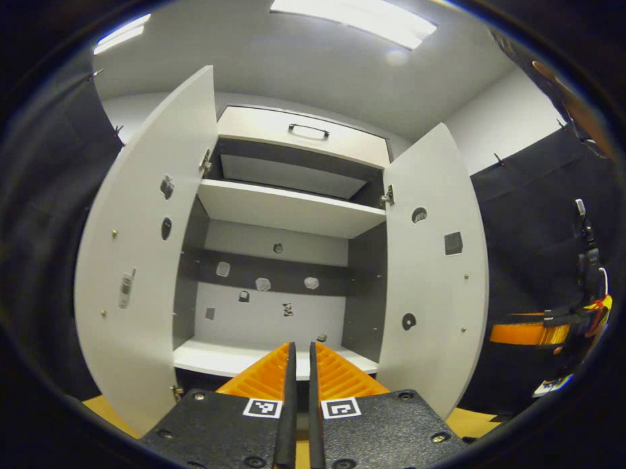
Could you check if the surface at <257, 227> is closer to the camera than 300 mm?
No.
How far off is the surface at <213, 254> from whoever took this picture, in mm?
657 mm.
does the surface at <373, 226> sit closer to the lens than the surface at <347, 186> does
Yes.
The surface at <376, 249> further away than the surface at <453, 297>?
Yes.
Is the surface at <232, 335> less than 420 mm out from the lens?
No.
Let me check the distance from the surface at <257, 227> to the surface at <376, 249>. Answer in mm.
397 mm.
